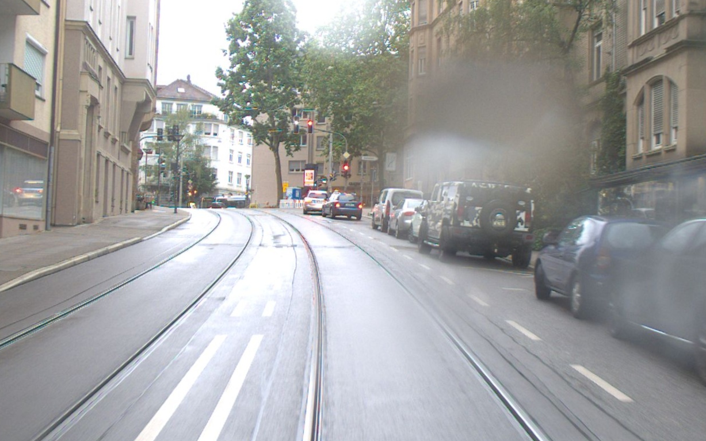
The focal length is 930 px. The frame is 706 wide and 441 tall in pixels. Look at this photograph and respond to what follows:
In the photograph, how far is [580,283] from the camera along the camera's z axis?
1256 centimetres

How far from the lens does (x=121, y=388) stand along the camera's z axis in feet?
23.7

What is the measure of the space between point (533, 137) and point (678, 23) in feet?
17.5

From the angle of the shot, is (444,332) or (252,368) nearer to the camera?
(252,368)

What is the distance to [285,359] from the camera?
848cm

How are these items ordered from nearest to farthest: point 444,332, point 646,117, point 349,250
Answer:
point 444,332, point 349,250, point 646,117

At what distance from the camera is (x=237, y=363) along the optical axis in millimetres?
8293

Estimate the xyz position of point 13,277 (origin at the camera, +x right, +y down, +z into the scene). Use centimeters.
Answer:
(-557, 89, 1551)

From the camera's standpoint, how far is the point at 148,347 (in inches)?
361

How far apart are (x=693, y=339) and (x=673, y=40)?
18.3 metres

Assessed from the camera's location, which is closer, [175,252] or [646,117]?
[175,252]

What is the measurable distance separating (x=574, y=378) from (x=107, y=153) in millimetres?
31597

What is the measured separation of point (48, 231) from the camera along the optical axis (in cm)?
2689

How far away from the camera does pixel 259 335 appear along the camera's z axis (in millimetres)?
9745

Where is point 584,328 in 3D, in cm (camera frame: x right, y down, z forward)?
(275, 123, 1099)

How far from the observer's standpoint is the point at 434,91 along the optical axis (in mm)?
63572

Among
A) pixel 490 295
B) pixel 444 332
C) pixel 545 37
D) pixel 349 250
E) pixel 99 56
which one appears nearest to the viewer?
pixel 444 332

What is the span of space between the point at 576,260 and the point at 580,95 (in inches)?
956

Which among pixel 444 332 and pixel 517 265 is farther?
pixel 517 265

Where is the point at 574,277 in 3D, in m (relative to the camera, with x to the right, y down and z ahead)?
(3.08, 0.75, 12.84)

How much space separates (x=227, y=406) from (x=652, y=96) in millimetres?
22762

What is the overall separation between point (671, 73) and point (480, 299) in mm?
14245

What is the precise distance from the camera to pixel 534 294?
1500 centimetres
